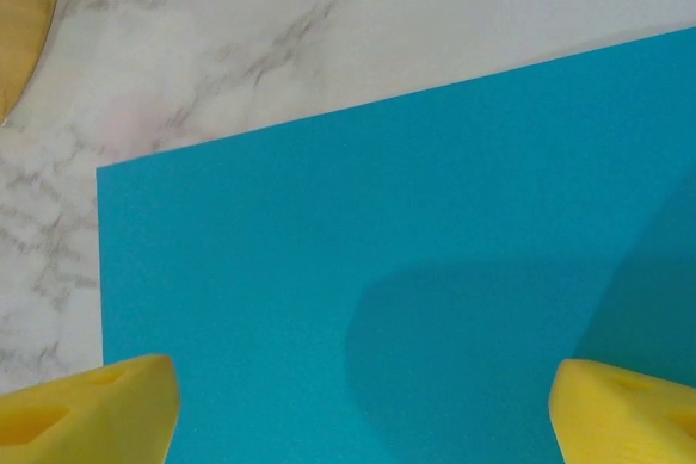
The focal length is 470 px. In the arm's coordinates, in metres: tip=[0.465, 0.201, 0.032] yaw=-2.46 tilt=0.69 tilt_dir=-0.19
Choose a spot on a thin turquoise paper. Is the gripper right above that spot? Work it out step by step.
Thin turquoise paper: pixel (367, 282)
Going straight down, the gripper lands at: (402, 363)
Error right in the picture ~ -0.008 m
Error up in the picture ~ 0.018 m
Picture right, in the arm's axes = (cos(yaw), sin(yaw)) = (cos(-2.46), sin(-2.46)) = (-0.777, -0.630)
Picture up, in the arm's axes = (-sin(yaw), cos(yaw)) = (0.630, -0.777)
Move = error right * picture right + error up * picture up = -0.008 * (-0.777, -0.630) + 0.018 * (0.630, -0.777) = (0.018, -0.009) m
Goal = tip + move = (0.465, 0.201) + (0.018, -0.009) = (0.483, 0.192) m
Length of the move = sqrt(0.018**2 + (-0.009)**2) = 0.02012 m
Lined up (within 0.02 m)? 0.02012 >= 0.02, so no
